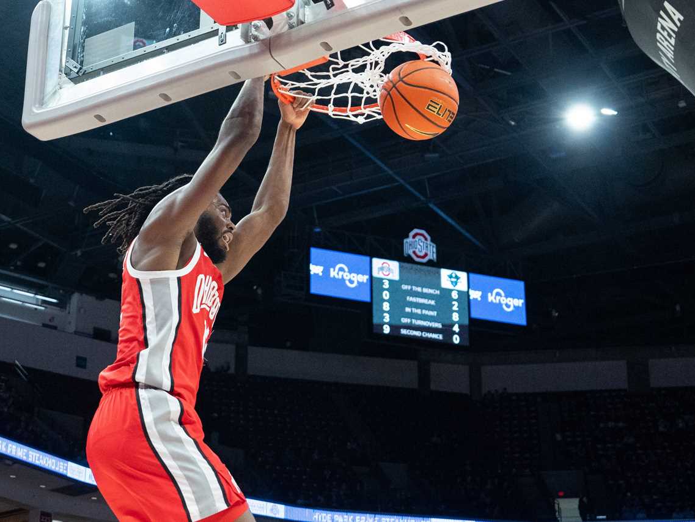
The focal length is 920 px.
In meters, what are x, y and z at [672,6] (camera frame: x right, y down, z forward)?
(0.74, -0.58, 2.10)

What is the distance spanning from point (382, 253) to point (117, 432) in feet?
45.7

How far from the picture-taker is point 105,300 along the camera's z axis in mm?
19499

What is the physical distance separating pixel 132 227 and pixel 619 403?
18.6 m

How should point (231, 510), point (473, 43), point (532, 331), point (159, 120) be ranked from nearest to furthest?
1. point (231, 510)
2. point (473, 43)
3. point (159, 120)
4. point (532, 331)

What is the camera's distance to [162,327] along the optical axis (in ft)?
8.96

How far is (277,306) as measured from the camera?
20.7m

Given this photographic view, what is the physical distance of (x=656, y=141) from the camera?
13521 mm

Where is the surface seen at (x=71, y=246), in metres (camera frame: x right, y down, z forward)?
(-4.95, -0.25, 16.48)

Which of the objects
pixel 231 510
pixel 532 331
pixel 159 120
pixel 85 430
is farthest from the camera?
pixel 532 331

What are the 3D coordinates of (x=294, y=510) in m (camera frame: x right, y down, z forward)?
(-0.92, 4.32, 15.98)

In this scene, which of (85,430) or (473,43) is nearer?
(473,43)

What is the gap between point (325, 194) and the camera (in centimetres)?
1495

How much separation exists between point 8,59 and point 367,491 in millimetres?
10510

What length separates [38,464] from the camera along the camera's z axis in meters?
13.2

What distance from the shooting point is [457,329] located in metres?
14.8

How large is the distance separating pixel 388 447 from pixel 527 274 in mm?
4731

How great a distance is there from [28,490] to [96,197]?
5.07 metres

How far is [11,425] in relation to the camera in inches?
540

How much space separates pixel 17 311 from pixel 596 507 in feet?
38.8

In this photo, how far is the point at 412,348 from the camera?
74.1 ft

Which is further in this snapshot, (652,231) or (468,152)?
(652,231)
